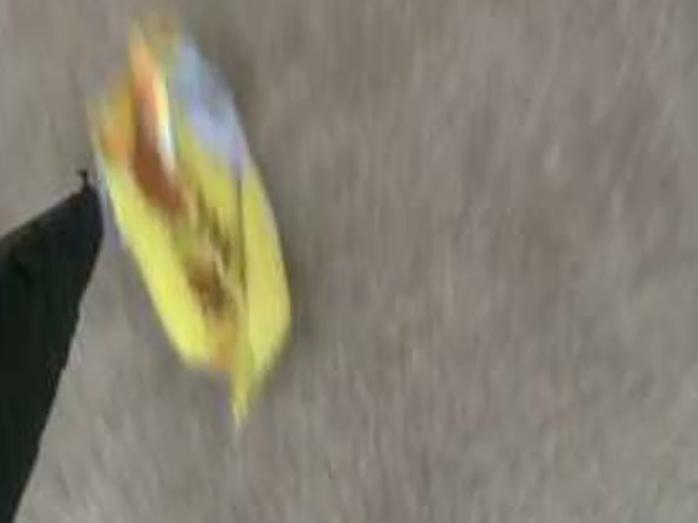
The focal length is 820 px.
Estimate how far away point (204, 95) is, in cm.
27.5
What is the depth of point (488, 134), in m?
0.255
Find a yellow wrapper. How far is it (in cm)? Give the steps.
Position in the image: (196, 223)
Edges: (124, 246), (267, 193)
Apparent size = sqrt((267 - 124)^2 + (246 - 193)^2) = 153 px
Physical size: about 4.9 cm
Depth = focal length * physical size / apparent size = 820 * 4.9 / 153 = 26.3 cm
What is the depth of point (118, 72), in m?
0.300
